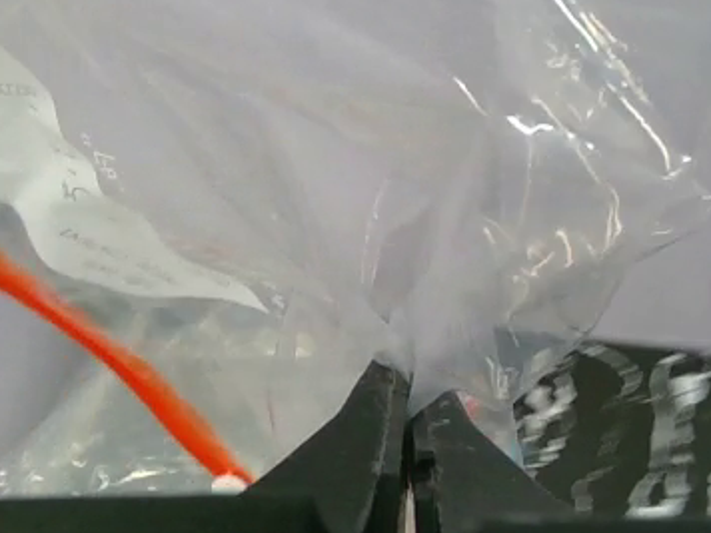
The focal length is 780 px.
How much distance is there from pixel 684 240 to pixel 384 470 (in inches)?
12.23

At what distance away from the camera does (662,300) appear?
0.404m

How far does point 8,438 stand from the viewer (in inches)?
19.55

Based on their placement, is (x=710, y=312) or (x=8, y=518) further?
(x=710, y=312)

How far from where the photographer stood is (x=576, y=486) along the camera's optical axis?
1.285ft

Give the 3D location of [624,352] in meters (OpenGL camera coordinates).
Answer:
(0.152, -0.049, -0.430)

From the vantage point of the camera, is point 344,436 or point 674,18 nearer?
point 344,436

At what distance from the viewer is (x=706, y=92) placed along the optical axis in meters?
0.278

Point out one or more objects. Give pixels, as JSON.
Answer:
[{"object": "clear zip-top bag", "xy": [300, 116]}]

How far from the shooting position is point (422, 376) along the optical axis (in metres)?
0.133

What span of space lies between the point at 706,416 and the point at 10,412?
16.13 inches

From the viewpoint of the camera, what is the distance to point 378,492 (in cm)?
8.4

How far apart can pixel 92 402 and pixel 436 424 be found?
0.414 meters

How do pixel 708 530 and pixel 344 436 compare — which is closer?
pixel 708 530

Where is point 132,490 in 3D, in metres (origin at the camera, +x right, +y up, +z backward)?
(-0.121, -0.123, -0.434)

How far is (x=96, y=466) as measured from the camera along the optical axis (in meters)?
0.452

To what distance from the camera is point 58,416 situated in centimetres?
48.1

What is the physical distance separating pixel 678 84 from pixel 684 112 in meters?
0.013
